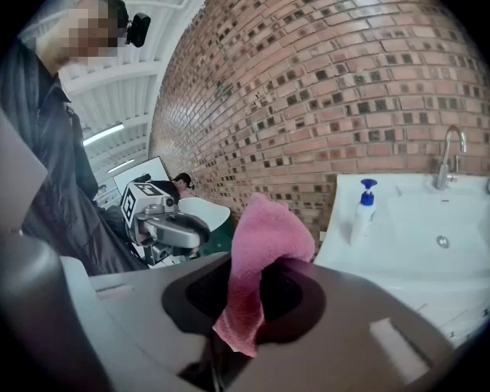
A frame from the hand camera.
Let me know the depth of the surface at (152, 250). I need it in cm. It's roughly 18.5 cm from the lens.
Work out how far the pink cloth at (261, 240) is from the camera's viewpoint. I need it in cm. That's 8.2 cm.
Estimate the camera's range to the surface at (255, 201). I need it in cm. Maybe 9.8 cm.
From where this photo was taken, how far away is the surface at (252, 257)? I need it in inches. Approximately 3.1 in.
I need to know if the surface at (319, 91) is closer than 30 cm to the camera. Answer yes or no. no
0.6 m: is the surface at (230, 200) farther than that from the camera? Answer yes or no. yes
